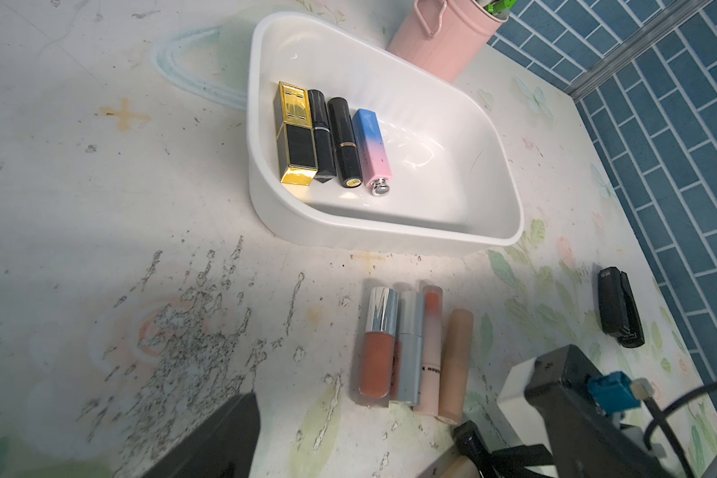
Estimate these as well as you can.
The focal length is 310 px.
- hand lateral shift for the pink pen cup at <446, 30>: Right 48 millimeters.
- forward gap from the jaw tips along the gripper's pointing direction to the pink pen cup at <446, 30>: 317 millimeters.
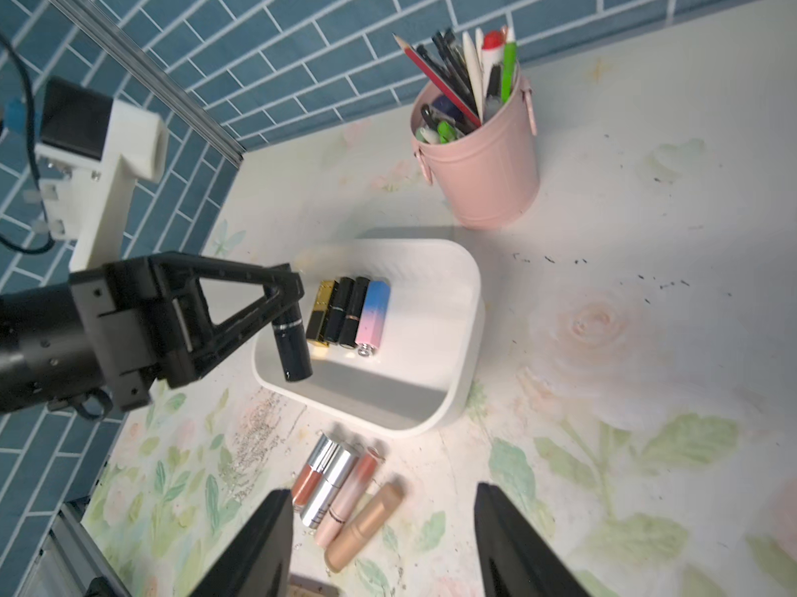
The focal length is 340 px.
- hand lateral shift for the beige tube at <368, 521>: Left 7 millimeters.
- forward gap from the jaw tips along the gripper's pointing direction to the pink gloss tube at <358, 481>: 152 millimeters.
